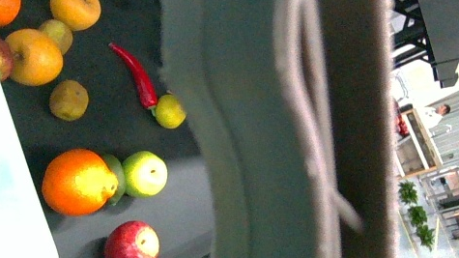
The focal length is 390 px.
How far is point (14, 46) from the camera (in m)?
0.527
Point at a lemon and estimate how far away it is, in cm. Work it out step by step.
Position in the image: (169, 112)
Edge pixels: (159, 99), (177, 125)
Size in the image = √((177 - 159)² + (125 - 99)²) = 32 px
Physical size ≈ 6.4 cm
Distance = focal length × physical size / size in the image = 390 × 6.4 / 32 = 78.0 cm
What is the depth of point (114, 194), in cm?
58.9
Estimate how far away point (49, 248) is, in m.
0.206
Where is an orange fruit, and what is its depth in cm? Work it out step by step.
Position in the image: (79, 183)
Edge pixels: (52, 208), (102, 158)
Size in the image = √((102 - 52)² + (208 - 158)²) = 71 px
Physical size ≈ 9.1 cm
Distance = focal length × physical size / size in the image = 390 × 9.1 / 71 = 50.0 cm
